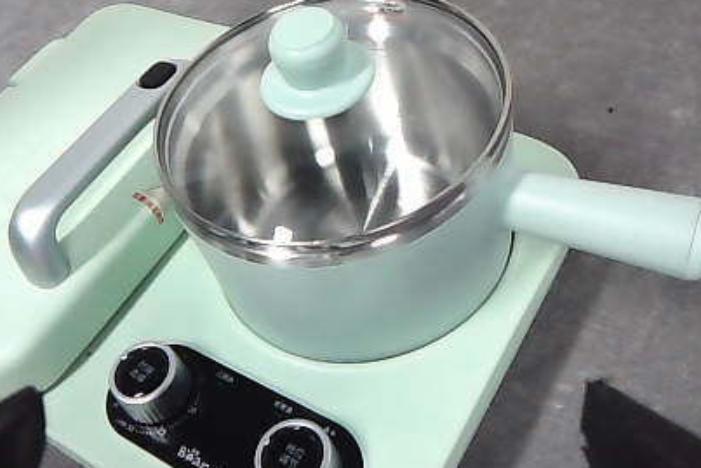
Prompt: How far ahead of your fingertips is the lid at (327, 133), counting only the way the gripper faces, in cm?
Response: 20.9cm

